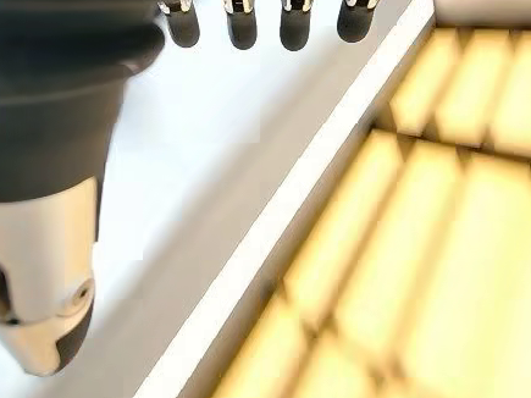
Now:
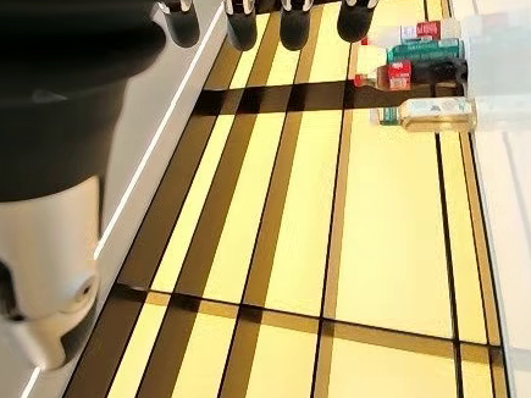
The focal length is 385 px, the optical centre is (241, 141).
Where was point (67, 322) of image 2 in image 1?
on the gripper
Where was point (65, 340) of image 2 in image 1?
on the gripper
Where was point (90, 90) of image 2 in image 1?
on the gripper
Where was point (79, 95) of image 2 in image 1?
on the gripper
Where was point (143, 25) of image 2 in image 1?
on the gripper
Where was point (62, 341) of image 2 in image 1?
on the gripper
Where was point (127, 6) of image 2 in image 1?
on the gripper
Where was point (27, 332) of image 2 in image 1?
on the gripper
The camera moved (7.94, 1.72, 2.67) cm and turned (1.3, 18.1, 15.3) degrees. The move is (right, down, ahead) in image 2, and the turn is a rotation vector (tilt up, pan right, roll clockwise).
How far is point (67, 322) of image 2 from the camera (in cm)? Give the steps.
Match in image 1: it moves with the camera, so can't triangulate
Depth by eye: about 7.8 cm
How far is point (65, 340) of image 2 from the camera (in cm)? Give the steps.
Match in image 1: it moves with the camera, so can't triangulate
Depth by eye: about 8.1 cm
